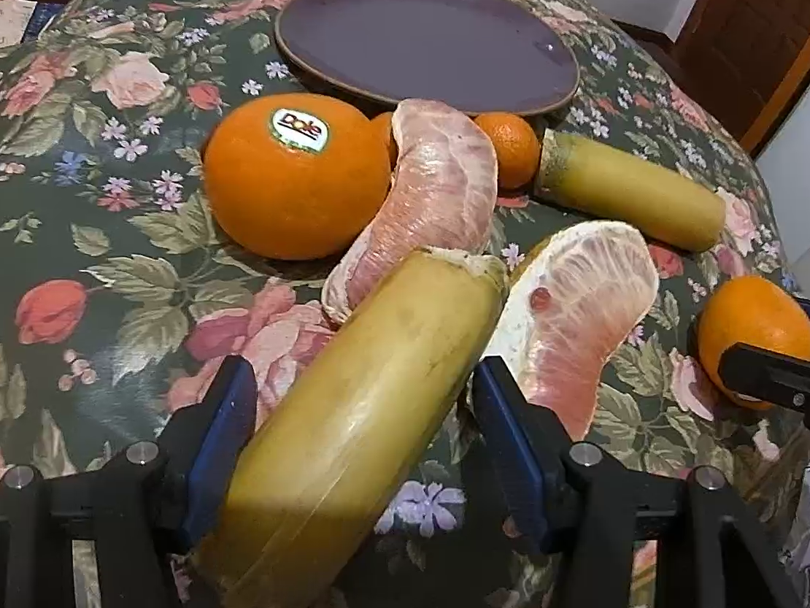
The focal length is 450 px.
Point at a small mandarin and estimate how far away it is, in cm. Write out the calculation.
Position in the image: (511, 145)
Endpoints: (500, 112), (528, 191)
Size in the image = √((528 - 500)² + (191 - 112)²) = 84 px
True size ≈ 3.7 cm
Distance = focal length × true size / size in the image = 450 × 3.7 / 84 = 19.8 cm
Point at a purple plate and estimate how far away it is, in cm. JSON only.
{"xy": [422, 43], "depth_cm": 27.1}
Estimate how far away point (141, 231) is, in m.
0.153
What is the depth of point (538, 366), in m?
0.130
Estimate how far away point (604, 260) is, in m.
0.156
